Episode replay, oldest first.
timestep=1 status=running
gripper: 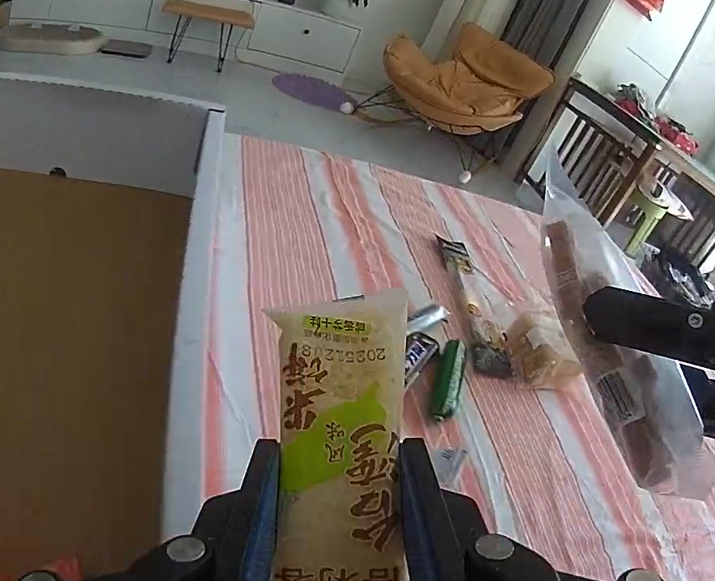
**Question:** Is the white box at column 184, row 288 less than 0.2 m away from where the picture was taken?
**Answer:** No.

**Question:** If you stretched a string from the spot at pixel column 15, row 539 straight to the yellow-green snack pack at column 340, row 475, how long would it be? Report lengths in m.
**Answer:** 0.225 m.

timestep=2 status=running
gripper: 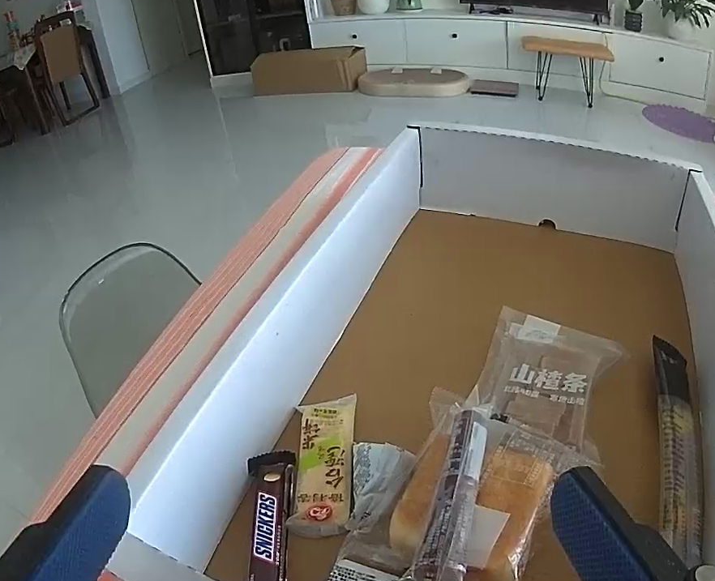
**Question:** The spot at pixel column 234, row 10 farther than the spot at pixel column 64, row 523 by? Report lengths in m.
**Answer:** 2.794 m.

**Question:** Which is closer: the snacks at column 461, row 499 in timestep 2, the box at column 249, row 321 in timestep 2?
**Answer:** The snacks.

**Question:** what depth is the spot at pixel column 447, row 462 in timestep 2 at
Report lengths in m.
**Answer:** 0.246 m.

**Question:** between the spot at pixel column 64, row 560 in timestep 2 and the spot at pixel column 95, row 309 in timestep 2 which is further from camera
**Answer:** The spot at pixel column 95, row 309 in timestep 2.

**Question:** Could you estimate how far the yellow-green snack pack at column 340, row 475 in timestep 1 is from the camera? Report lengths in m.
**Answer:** 0.103 m.

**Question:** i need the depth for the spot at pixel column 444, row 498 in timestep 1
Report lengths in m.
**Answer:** 0.092 m.

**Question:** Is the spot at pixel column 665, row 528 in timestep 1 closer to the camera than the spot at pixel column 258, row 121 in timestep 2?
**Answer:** Yes.

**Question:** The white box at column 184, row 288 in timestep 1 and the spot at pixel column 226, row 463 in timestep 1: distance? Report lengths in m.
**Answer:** 0.116 m.

